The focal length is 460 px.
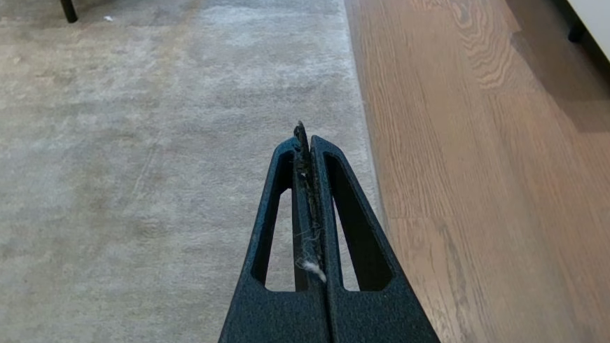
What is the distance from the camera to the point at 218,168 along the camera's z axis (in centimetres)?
90.2

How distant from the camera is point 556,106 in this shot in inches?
39.85

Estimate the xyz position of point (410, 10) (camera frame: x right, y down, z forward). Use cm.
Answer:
(27.2, -42.0, 121.5)

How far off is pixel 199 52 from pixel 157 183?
394 mm

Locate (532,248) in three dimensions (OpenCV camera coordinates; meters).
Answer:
(0.390, 0.134, 0.810)

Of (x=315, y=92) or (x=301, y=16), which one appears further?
(x=301, y=16)

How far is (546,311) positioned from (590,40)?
734mm

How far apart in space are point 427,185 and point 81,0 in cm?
107.9

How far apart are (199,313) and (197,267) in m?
0.082

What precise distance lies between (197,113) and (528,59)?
2.545ft

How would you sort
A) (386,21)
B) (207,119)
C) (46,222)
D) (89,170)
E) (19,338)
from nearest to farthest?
(19,338)
(46,222)
(89,170)
(207,119)
(386,21)

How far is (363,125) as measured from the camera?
972mm

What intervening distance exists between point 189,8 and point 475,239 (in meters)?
0.925

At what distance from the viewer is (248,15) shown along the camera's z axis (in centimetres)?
120.3

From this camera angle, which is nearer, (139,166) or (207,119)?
(139,166)

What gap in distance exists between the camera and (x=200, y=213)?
0.842 metres

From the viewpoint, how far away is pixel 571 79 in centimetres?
106.3

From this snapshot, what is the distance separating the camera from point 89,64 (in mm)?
1089

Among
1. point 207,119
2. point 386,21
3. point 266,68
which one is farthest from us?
point 386,21

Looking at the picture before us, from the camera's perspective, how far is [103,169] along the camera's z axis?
35.56 inches

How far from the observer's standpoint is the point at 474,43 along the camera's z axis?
1138 millimetres

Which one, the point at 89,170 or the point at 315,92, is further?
the point at 315,92

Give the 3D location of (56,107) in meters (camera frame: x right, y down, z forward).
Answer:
(-0.576, -0.148, 1.006)
